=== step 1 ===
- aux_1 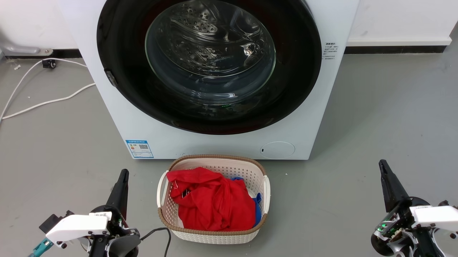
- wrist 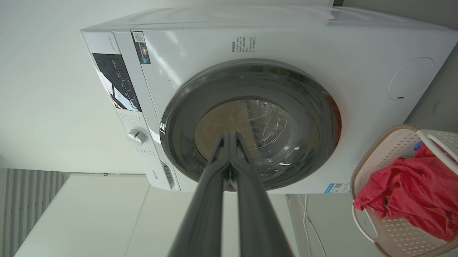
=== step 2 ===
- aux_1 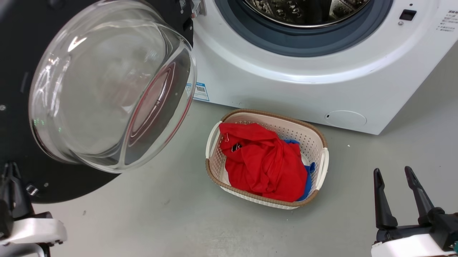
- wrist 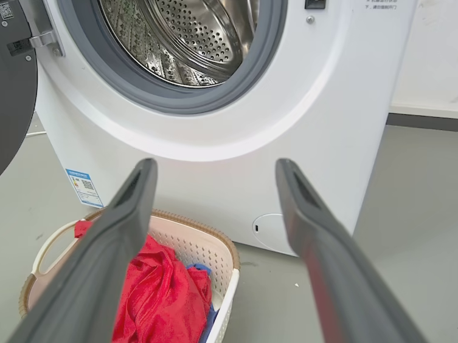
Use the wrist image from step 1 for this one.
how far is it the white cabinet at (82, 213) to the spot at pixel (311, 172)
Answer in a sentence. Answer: I get 174.8 centimetres.
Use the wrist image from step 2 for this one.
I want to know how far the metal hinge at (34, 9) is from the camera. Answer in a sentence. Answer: The metal hinge at (34, 9) sits about 42.0 centimetres away.
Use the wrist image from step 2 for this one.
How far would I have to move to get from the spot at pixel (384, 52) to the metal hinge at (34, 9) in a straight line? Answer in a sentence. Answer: My estimate is 49.0 centimetres.
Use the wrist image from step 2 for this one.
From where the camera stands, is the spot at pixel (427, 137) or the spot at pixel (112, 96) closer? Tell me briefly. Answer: The spot at pixel (112, 96), by the look of it.
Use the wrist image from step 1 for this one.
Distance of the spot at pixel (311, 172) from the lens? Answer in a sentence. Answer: Its depth is about 56.1 centimetres.
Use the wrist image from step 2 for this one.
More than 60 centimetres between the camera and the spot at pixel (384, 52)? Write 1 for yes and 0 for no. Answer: 0
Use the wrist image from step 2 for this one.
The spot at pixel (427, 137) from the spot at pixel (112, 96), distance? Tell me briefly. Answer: Looks like 89.2 centimetres.
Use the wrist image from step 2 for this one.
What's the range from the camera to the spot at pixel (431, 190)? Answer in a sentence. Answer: It's about 75.3 centimetres away.
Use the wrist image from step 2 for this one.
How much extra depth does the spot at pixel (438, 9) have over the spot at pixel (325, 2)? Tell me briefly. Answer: Close to 42.5 centimetres.
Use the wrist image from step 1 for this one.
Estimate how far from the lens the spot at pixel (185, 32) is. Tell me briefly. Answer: Around 34.6 centimetres.
